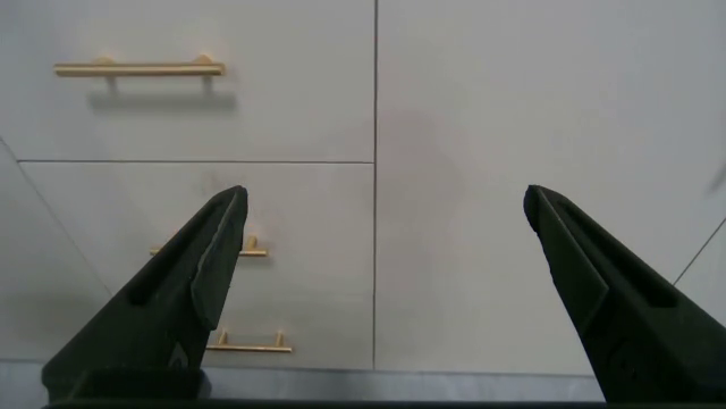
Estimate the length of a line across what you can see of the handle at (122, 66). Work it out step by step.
Real size ≈ 14.2 cm
Edge pixels: (54, 67), (224, 65)
Size in the image = √((224 − 54)² + (67 − 65)²) = 170 px
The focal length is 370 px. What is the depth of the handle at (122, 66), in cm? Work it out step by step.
Depth = focal length × real size ÷ size in the image = 370 × 14.2 ÷ 170 = 30.9 cm
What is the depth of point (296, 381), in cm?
75.3
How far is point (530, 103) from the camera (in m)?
0.35
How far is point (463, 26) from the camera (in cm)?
29.9
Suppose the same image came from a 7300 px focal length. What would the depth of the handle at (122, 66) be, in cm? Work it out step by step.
Depth = focal length × real size ÷ size in the image = 7300 × 14.2 ÷ 170 = 609.8 cm
